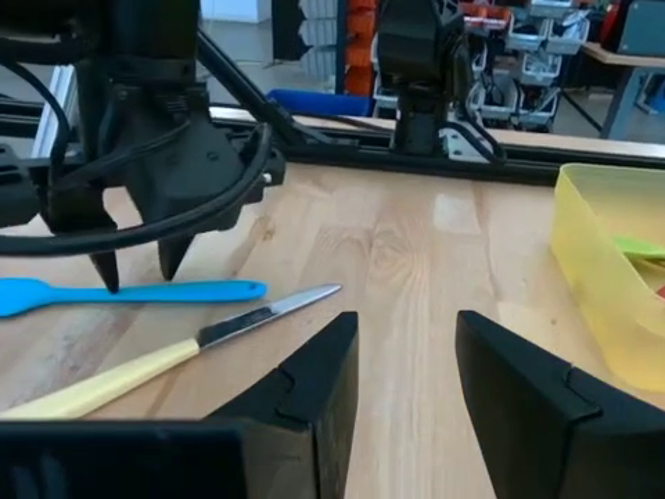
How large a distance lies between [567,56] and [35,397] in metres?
2.08

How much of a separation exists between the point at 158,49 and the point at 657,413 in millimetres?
234

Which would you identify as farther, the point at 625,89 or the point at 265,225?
the point at 625,89

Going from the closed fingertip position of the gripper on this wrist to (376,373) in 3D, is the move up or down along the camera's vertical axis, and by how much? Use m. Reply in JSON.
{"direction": "down", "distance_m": 0.052}

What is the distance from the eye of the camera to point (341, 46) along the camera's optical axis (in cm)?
235.3

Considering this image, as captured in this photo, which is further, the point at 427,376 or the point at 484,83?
the point at 484,83

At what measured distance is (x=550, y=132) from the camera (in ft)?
6.45

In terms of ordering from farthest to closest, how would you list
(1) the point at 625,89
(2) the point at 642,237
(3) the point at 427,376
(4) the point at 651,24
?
1. (1) the point at 625,89
2. (4) the point at 651,24
3. (2) the point at 642,237
4. (3) the point at 427,376

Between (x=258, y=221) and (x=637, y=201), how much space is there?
323 millimetres

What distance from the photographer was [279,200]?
431 mm

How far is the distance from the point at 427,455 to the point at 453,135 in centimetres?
36.9

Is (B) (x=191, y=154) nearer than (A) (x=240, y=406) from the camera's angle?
No

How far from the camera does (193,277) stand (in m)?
0.33

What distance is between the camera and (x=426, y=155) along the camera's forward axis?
1.571ft

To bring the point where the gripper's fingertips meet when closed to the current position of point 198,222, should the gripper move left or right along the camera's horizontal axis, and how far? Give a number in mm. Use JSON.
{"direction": "left", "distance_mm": 78}

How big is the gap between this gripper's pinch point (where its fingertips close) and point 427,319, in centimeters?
19.1

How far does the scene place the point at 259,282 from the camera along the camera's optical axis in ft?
1.07

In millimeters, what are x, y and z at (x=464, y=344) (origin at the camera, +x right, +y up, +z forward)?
(29, -21, 95)

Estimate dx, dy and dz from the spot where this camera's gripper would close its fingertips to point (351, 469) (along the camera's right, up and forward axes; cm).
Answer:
(-0.9, -8.3, 9.8)

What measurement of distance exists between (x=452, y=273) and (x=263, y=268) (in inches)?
5.60

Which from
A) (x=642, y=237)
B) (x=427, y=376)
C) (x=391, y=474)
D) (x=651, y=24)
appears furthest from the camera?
(x=651, y=24)

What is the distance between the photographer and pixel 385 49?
0.42 metres

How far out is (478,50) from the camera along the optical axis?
1.84 meters

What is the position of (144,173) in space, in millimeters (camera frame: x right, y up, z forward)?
(-87, 35, 213)

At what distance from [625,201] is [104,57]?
38.0cm

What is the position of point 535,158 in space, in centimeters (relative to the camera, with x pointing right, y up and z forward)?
(23.3, 10.4, 49.7)

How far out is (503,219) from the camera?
0.41 meters
